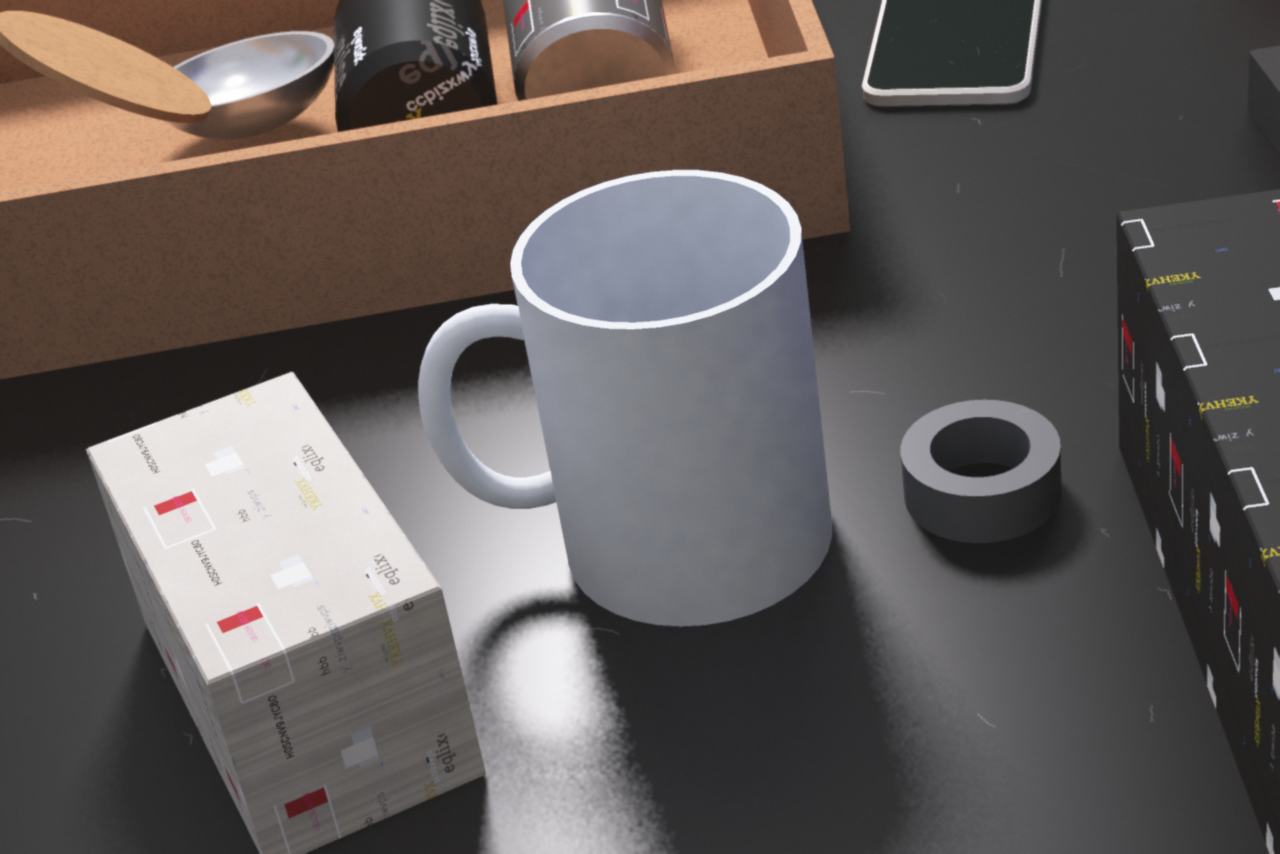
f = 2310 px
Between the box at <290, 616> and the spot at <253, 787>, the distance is 5.0 centimetres.
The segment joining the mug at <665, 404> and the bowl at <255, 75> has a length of 41.8 centimetres.
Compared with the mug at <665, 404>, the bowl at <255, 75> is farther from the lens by 34.9 centimetres.
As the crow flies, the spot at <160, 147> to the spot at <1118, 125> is 41.1 centimetres.
